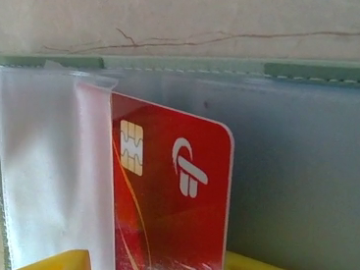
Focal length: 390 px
From the fingertips, the distance to the red card at (173,182) comes to 3.2 cm.
